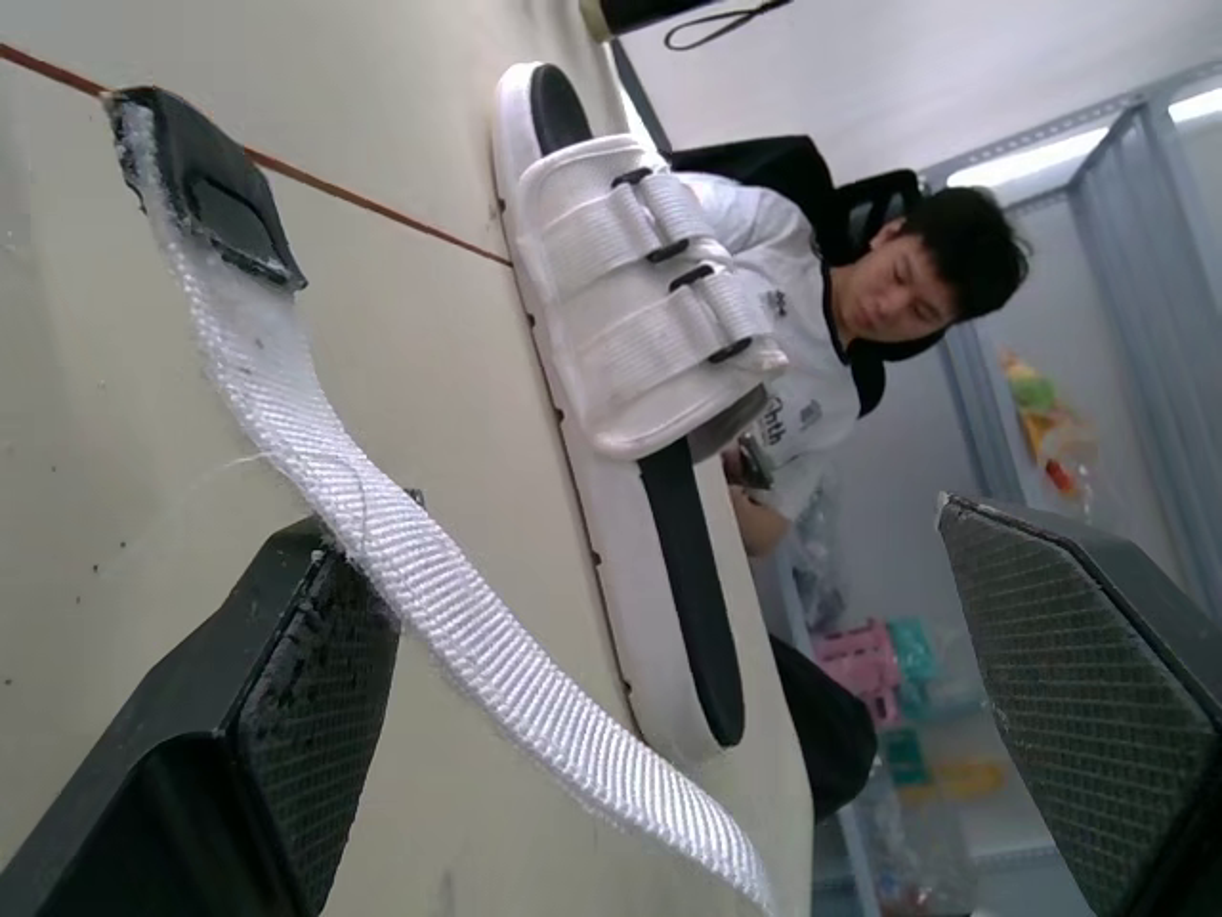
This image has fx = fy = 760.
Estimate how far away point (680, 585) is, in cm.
27.4
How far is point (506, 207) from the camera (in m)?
0.28
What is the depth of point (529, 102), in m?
0.28
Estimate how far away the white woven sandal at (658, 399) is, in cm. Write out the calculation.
Actual size ≈ 8.4 cm
Edges: (560, 425), (785, 366)
Size in pixels = √((785 - 560)² + (425 - 366)²) = 233 px
Distance from the camera = focal length · actual size / size in pixels = 760 · 8.4 / 233 = 27.4 cm
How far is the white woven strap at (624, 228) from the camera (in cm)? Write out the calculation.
Actual size ≈ 5.9 cm
Edges: (547, 259), (696, 200)
Size in pixels = √((696 - 547)² + (259 - 200)²) = 160 px
Distance from the camera = focal length · actual size / size in pixels = 760 · 5.9 / 160 = 28.0 cm
